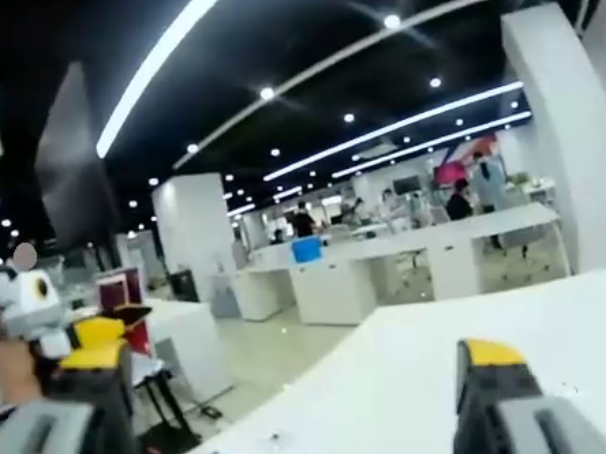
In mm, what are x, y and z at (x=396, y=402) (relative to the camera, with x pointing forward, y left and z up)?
(505, -203, -379)

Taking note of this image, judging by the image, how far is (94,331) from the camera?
0.636 feet

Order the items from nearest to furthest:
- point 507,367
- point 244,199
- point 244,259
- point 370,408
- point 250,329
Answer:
1. point 507,367
2. point 370,408
3. point 250,329
4. point 244,259
5. point 244,199

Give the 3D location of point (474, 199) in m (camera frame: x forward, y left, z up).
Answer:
(3.697, -2.563, 0.390)

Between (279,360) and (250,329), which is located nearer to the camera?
(279,360)

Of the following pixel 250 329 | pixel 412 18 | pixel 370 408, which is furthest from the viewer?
pixel 250 329

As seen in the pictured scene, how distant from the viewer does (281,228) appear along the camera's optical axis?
5.094 m

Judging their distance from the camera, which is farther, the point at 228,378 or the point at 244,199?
the point at 244,199

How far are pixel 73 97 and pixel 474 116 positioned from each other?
6319 mm

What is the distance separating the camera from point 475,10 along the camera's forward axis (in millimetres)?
1933

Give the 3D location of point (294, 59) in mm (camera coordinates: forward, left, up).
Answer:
(2574, 81, 1729)

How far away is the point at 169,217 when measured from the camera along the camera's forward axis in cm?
451.1

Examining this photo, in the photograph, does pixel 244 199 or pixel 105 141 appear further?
pixel 244 199

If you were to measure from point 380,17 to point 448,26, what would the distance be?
0.978 m

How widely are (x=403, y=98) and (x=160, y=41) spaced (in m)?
3.751

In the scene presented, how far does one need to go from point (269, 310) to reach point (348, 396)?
333.5 centimetres

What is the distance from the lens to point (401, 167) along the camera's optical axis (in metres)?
5.338

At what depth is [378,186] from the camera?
5366 millimetres

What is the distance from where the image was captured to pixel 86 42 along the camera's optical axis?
1.385 meters

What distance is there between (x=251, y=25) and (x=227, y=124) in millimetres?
1692

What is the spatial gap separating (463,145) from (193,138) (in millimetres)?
5193

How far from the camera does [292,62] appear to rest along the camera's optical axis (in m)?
2.614

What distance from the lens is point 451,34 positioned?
2.431 meters
